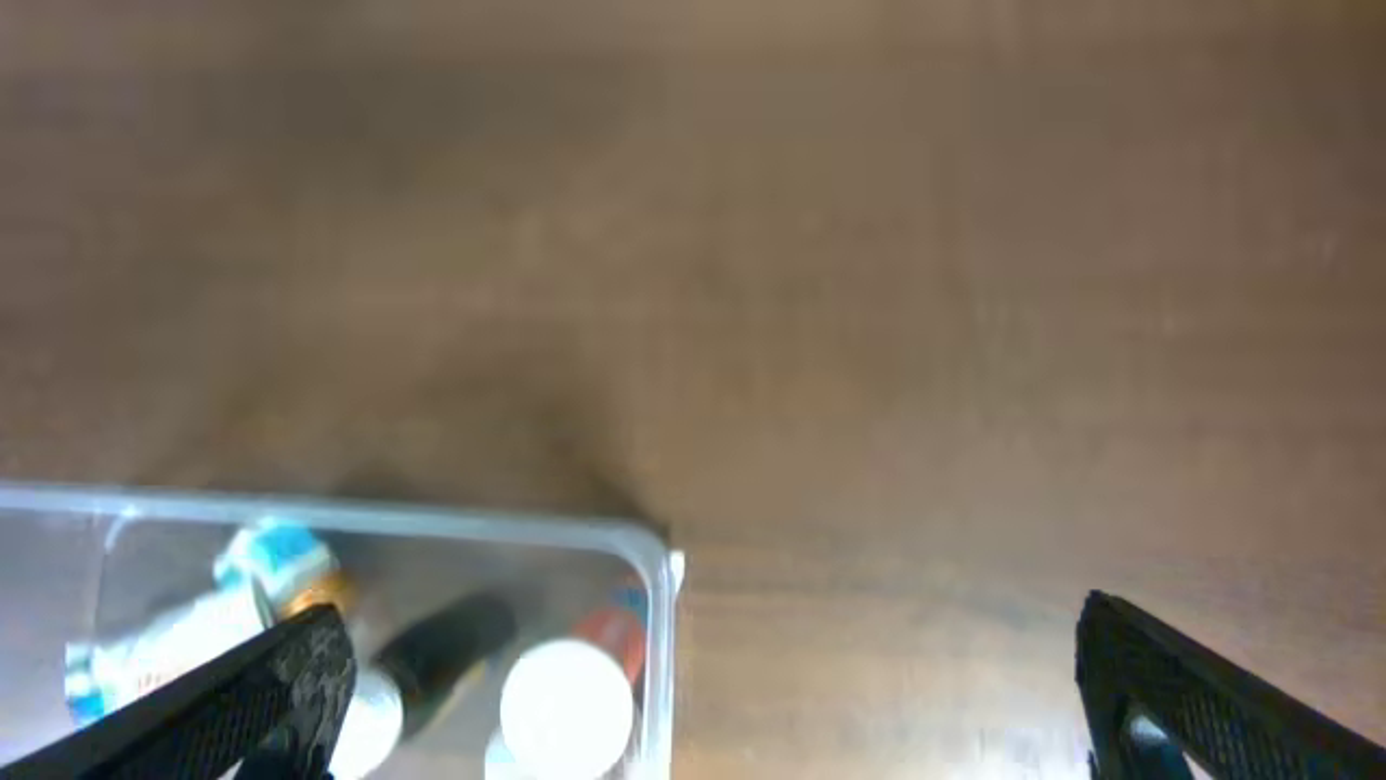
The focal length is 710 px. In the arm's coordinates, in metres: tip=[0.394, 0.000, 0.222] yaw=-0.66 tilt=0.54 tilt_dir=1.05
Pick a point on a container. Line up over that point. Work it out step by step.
Container: at (109, 549)
Spot straight below the gripper: (731, 514)
Error right in the image ≈ -0.315 m
Error up in the image ≈ -0.023 m
Image right, in the arm's axes = (cos(yaw), sin(yaw)) = (cos(-0.66), sin(-0.66)) = (0.790, -0.613)
Image up, in the arm's axes = (-sin(yaw), cos(yaw)) = (0.613, 0.790)
Move = error right × image right + error up × image up = -0.315 × (0.790, -0.613) + (-0.023) × (0.613, 0.790) = (-0.263, 0.175) m
Goal = tip + move = (0.394, 0.000) + (-0.263, 0.175) = (0.131, 0.175) m
Distance to move = √((-0.263)² + 0.175²) = 0.316 m
Lined up before the move (within 0.02 m)? 0.316 ≥ 0.02, so no
